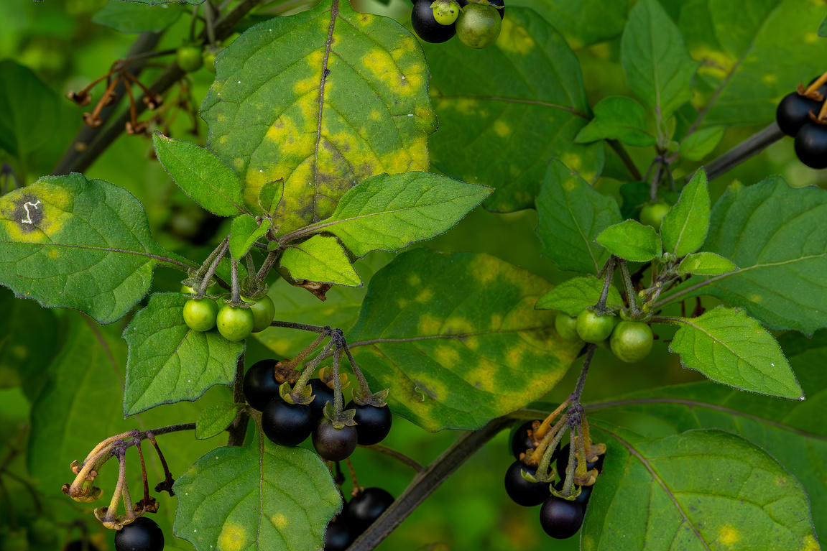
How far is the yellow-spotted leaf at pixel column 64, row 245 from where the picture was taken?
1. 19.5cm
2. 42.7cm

1.

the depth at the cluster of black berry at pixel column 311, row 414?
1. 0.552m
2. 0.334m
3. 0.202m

3.

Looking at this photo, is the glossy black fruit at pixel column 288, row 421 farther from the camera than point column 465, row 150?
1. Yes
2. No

2.

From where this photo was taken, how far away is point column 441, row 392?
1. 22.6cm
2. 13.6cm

1.

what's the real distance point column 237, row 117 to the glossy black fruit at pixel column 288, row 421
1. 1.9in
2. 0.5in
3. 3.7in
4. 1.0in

1.

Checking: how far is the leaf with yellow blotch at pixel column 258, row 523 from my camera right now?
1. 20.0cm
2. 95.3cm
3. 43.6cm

1.

